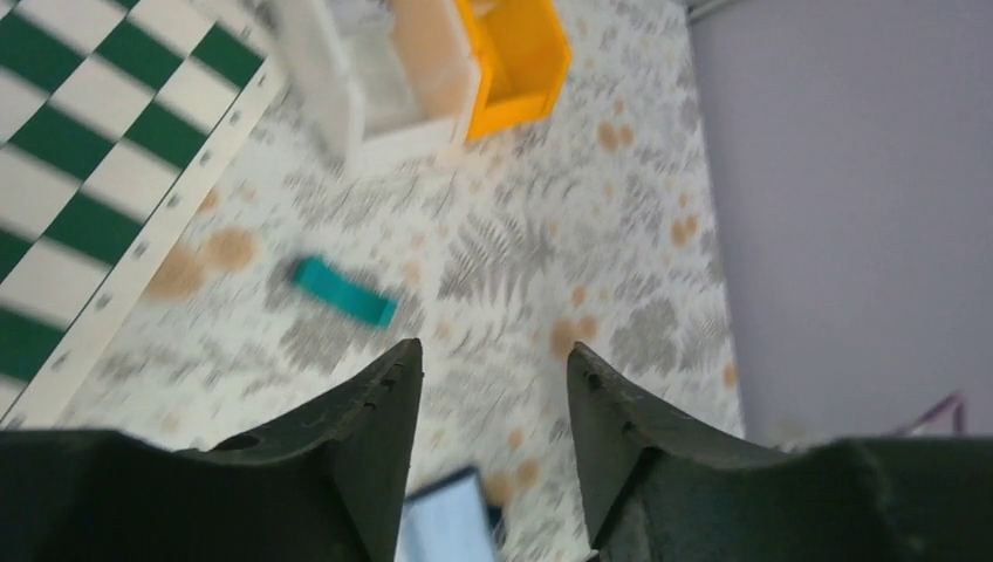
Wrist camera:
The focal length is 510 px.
hand lateral shift for the translucent white bin at x=388, y=82 - 3.7 inches left.
fingertips → the orange bin at x=515, y=34 - 17.1 inches.
